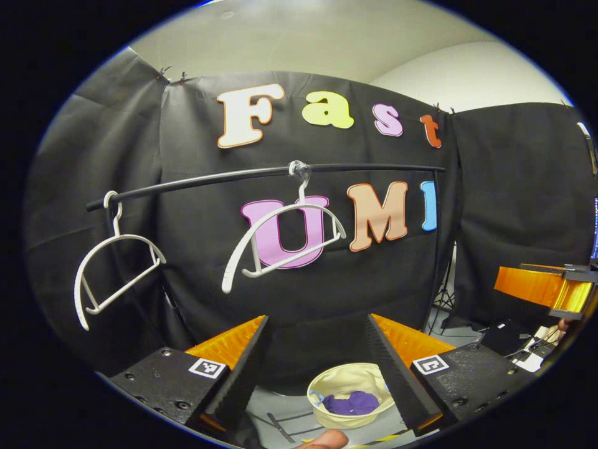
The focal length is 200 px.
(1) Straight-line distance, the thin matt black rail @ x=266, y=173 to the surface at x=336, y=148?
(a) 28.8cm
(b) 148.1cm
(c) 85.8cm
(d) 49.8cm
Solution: d
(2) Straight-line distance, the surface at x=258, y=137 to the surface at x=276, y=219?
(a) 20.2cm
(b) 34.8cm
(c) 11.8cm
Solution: b
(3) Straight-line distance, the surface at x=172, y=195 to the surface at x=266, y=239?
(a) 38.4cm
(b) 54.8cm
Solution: a
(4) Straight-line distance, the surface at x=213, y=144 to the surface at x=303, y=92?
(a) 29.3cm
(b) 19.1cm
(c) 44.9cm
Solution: c
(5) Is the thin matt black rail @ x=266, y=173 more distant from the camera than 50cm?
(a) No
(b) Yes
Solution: a
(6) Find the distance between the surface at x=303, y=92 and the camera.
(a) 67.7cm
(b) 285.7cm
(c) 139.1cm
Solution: a
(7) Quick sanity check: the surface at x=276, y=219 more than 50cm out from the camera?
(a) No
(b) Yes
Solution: b
